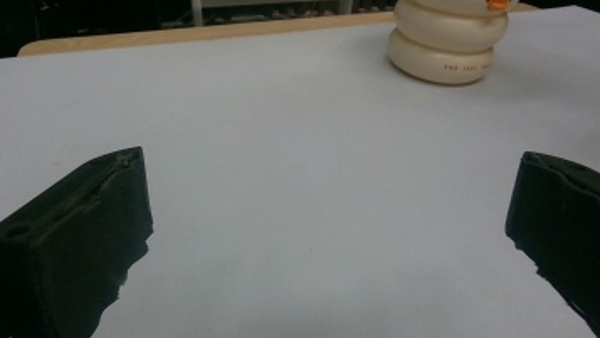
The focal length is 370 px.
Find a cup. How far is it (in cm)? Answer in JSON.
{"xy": [452, 5], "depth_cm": 29.9}
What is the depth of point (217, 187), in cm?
22.2
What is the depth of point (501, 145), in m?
0.272
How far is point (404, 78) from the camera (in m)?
0.352
